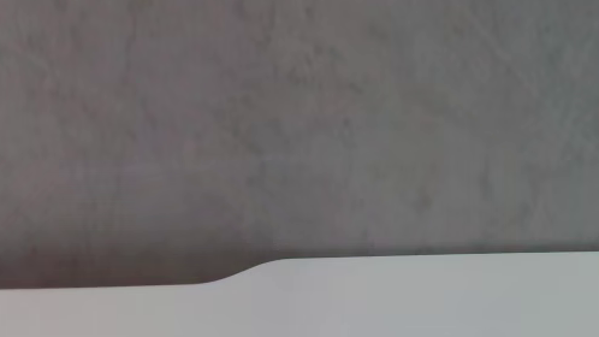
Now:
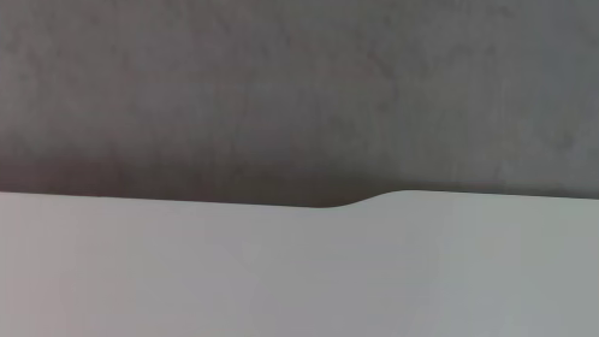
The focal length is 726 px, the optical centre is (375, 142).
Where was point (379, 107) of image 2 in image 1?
[248, 181]
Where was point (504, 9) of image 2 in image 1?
[352, 84]
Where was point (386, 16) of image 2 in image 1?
[245, 96]
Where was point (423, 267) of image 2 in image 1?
[297, 333]
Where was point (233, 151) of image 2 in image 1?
[108, 232]
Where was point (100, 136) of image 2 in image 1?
out of view
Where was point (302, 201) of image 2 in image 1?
[181, 277]
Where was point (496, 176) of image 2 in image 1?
[364, 238]
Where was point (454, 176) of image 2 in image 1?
[325, 241]
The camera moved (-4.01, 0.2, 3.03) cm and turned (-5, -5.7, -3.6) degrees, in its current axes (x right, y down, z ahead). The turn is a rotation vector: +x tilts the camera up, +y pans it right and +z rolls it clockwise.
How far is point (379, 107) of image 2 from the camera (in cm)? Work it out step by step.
In image 1: (248, 181)
Lens distortion: small
Corrected for the turn = (248, 181) rotated by (5, 5.7, 3.6) degrees = (321, 112)
Parallax in x = 321 - 379 = -58 px
Pixels from centre = 321 - 375 = -54 px
Depth = (focal length * move right - pixels from centre * move ahead) / parallax = (726 * (-4.01) - (-54) * 3.03) / (-58) = (-2911.26 - (-163.62)) / (-58) = -2747.64 / (-58) = 47.4 cm
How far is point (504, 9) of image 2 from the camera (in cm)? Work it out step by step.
In image 1: (352, 84)
Lens distortion: small
Corrected for the turn = (352, 84) rotated by (5, 5.7, 3.6) degrees = (430, 20)
Parallax in x = 430 - 504 = -74 px
Pixels from centre = 430 - 375 = 55 px
Depth = (focal length * move right - pixels from centre * move ahead) / parallax = (726 * (-4.01) - 55 * 3.03) / (-74) = (-2911.26 - 166.65) / (-74) = -3077.91 / (-74) = 41.6 cm
